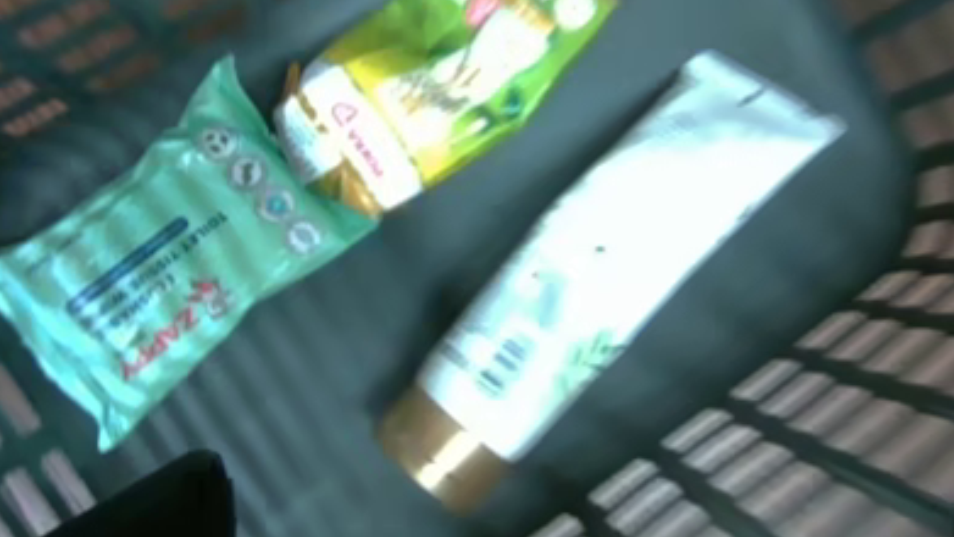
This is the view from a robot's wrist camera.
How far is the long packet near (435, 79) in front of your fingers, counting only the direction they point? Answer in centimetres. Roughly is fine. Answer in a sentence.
Along the tool axis, the long packet near (435, 79) sits beyond the tool tip by 22 centimetres.
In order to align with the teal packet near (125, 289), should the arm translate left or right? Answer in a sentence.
Compared with the jaws, the teal packet near (125, 289) is off to the left.
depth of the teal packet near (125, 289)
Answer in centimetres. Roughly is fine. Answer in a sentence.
The teal packet near (125, 289) appears at a camera distance of 28 centimetres.
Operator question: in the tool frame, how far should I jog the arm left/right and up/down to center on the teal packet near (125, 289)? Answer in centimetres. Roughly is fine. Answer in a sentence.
To line the gripper up with the teal packet near (125, 289) in its own frame, it should move 16 centimetres left and 7 centimetres down.
